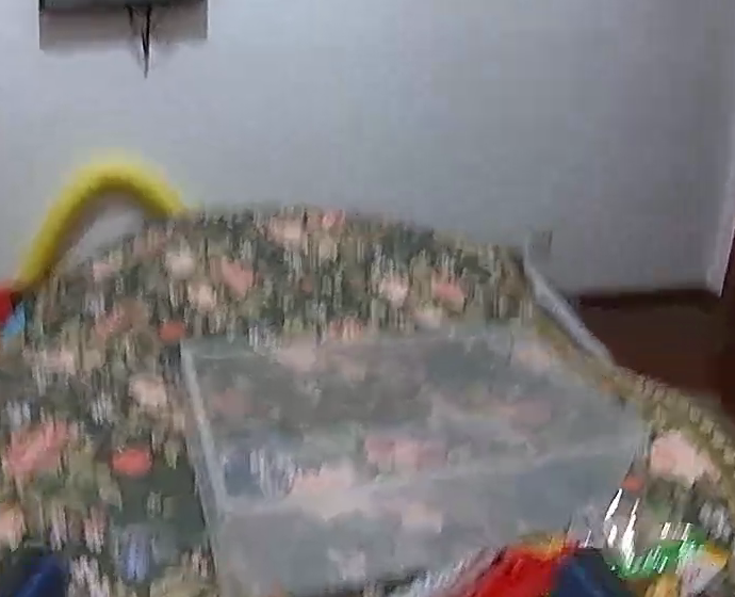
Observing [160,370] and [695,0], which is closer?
[160,370]

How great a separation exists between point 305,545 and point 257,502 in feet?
0.13

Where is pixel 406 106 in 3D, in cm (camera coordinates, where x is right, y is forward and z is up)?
(11.0, 173.6, 52.6)

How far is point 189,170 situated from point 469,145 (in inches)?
30.98

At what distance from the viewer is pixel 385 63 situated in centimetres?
167.2

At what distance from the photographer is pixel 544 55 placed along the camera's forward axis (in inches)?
70.85

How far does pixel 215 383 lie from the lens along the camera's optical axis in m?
0.41

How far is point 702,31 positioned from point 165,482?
89.59 inches

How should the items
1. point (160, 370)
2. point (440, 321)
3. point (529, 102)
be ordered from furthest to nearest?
point (529, 102)
point (440, 321)
point (160, 370)

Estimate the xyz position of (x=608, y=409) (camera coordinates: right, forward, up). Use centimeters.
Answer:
(15.3, 38.9, -6.7)

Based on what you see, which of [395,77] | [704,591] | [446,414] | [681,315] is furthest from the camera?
[681,315]

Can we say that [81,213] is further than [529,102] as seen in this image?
No

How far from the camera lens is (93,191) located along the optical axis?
60.32 inches

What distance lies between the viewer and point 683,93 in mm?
2001

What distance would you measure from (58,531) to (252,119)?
1.43 m

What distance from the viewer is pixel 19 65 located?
136.4 centimetres

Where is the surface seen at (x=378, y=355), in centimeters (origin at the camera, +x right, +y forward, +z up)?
(0.8, 45.0, -3.9)

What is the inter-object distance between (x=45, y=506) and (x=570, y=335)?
64.0 centimetres

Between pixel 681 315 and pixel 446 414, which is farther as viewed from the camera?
pixel 681 315

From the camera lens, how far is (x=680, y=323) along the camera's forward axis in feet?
7.29

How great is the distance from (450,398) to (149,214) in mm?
1320

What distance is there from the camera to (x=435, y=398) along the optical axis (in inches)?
18.80

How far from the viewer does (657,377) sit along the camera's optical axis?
1840 mm
